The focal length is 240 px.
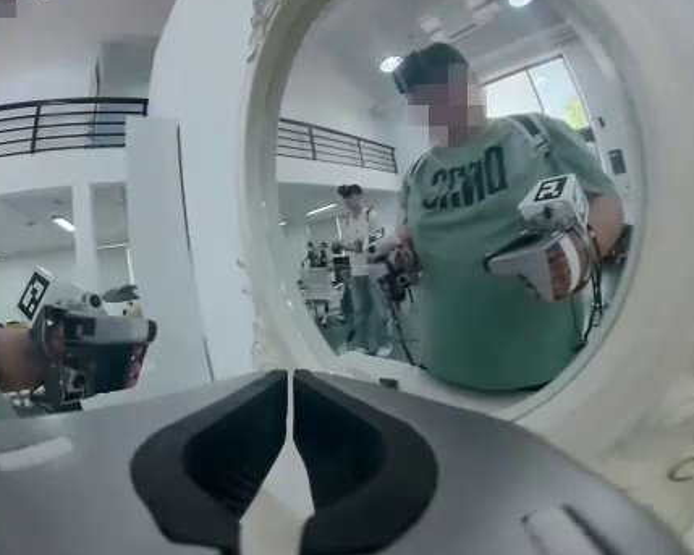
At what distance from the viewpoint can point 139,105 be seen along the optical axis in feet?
6.716

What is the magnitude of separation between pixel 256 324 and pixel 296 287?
0.119 meters

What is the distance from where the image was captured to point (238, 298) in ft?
1.944

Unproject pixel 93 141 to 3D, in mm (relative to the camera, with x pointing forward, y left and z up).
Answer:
(1705, 3066, 1643)

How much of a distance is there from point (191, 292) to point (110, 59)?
4455 millimetres

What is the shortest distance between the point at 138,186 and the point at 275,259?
34.13 inches

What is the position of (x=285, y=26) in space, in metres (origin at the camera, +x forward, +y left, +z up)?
(0.240, 0.069, 0.362)

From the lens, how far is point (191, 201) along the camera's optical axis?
2.652 feet

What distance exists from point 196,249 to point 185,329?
36.4 centimetres

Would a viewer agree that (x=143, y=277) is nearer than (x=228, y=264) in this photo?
No

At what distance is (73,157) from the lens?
1.484 metres

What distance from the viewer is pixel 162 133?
779 mm

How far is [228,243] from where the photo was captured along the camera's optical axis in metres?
0.573

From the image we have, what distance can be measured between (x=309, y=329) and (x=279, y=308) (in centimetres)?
6.1

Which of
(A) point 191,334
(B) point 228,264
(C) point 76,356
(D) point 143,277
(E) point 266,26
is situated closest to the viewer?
(C) point 76,356

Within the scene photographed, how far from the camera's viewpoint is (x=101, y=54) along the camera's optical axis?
158.4cm

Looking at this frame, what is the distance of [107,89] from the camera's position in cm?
180.3

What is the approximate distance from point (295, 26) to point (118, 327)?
1.513 feet

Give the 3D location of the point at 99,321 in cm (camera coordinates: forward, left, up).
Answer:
(16.9, 24.4, -5.4)

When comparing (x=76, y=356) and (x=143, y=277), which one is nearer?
(x=76, y=356)

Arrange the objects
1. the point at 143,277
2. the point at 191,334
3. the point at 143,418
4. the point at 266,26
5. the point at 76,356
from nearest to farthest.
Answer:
1. the point at 143,418
2. the point at 76,356
3. the point at 266,26
4. the point at 143,277
5. the point at 191,334

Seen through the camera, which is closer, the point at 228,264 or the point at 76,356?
the point at 76,356

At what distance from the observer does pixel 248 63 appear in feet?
0.924
